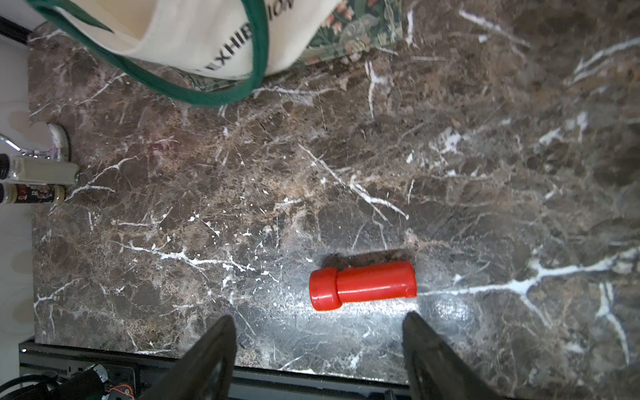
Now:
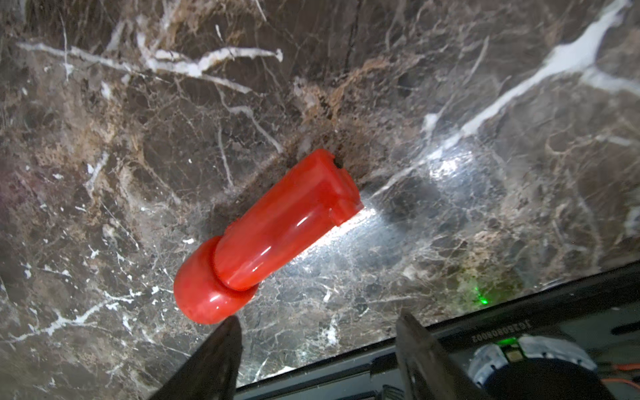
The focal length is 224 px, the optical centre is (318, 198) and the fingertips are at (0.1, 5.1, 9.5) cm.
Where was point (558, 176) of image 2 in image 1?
[504, 333]
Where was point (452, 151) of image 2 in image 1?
[462, 295]
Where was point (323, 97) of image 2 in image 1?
[417, 241]
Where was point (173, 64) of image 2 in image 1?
[361, 192]
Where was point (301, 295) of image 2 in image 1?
[351, 325]
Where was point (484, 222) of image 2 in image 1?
[466, 337]
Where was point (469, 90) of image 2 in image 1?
[477, 275]
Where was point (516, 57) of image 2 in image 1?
[498, 274]
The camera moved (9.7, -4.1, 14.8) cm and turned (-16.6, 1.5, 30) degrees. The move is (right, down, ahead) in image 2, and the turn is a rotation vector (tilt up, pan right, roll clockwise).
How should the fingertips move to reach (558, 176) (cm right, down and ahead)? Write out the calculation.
In image 1: (504, 333)
Lens distortion: small, but non-square pixels can throw off triangulation
Depth by eye: about 11.0 cm
Right of the camera = (x - centre x) * depth / focal length = (558 - 318) * 11.0 / 224 = 11.8 cm
Down from the camera = (y - centre y) * depth / focal length = (176 - 198) * 11.0 / 224 = -1.1 cm
Offset = (right, down, depth) - fingertips = (11.8, -1.1, 11.0) - (0.1, 5.1, 9.5) = (11.7, -6.2, 1.5) cm
If I closed now, would that point be between the fingertips? no
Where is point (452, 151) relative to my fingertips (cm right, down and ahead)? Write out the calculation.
In image 1: (462, 295)
Lens distortion: small
Without the rotation = (462, 295) rotated by (16.6, -1.5, -30) degrees = (461, 149)
Shift in x = 461 - 452 = 9 px, too small to triangulate
Depth by eye: about 11.5 cm
Right of the camera = (x - centre x) * depth / focal length = (452 - 318) * 11.5 / 224 = 6.9 cm
Down from the camera = (y - centre y) * depth / focal length = (151 - 198) * 11.5 / 224 = -2.4 cm
Offset = (right, down, depth) - fingertips = (6.9, -2.4, 11.5) - (0.1, 5.1, 9.5) = (6.8, -7.5, 2.0) cm
If I closed now, would that point be between the fingertips? no
